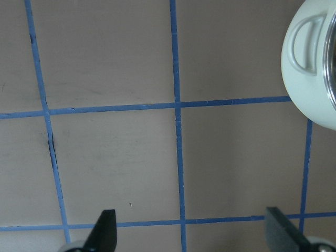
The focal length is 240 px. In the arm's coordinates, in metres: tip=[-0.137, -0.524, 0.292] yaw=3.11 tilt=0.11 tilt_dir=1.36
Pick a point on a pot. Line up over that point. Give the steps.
Pot: pixel (310, 68)
Where the gripper would land: (179, 124)
Error right in the image ~ 0.171 m
Error up in the image ~ 0.095 m
Image right, in the arm's axes = (cos(yaw), sin(yaw)) = (cos(3.11), sin(3.11)) = (-1.000, 0.032)
Image up, in the arm's axes = (-sin(yaw), cos(yaw)) = (-0.032, -1.000)
Move = error right * image right + error up * image up = 0.171 * (-1.000, 0.032) + 0.095 * (-0.032, -1.000) = (-0.174, -0.090) m
Goal = tip + move = (-0.137, -0.524) + (-0.174, -0.090) = (-0.311, -0.614) m
Distance to move = sqrt((-0.174)**2 + (-0.090)**2) = 0.196 m
Lined up before moving (within 0.02 m)? 0.196 >= 0.02, so no
